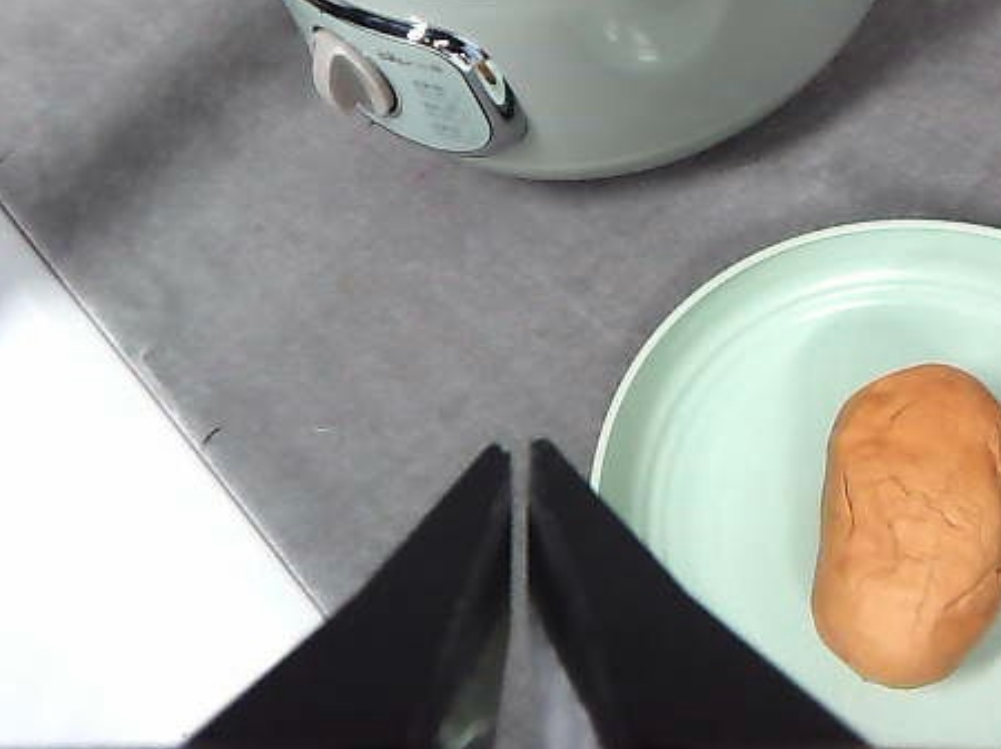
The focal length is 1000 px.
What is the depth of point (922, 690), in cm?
30.1
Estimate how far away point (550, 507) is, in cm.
10.5
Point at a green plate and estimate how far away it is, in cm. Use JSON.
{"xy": [741, 418], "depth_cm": 34.9}
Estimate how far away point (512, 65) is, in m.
0.34
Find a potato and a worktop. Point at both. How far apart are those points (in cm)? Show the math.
Potato: at (917, 523), depth ≈ 27.4 cm
Worktop: at (121, 41), depth ≈ 54.9 cm
Gap across the image ≈ 37.2 cm
Depth gap = 54.9 - 27.4 = 27.5 cm
Distance = √(gap across the image² + depth gap²) = √(37.2² + 27.5²) = 46.3 cm
